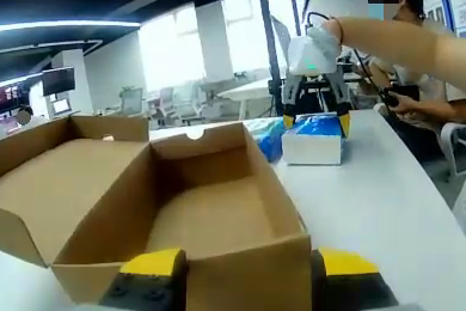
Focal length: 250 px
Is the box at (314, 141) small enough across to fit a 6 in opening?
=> Yes
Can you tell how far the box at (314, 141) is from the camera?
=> 404 mm
